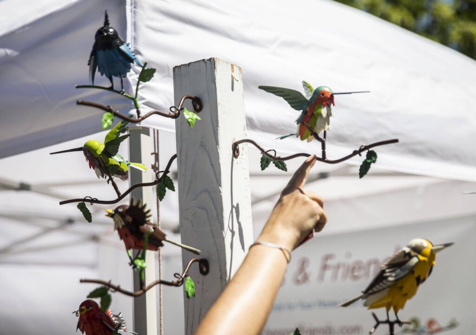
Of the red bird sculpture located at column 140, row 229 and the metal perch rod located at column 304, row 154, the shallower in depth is the red bird sculpture.
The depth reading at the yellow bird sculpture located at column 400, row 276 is 1.29 metres.
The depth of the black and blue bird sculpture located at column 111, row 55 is 1.37 metres.
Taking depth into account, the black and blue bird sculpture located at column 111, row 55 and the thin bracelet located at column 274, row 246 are 0.43 metres apart.
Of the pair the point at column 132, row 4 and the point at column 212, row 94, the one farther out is the point at column 132, row 4.
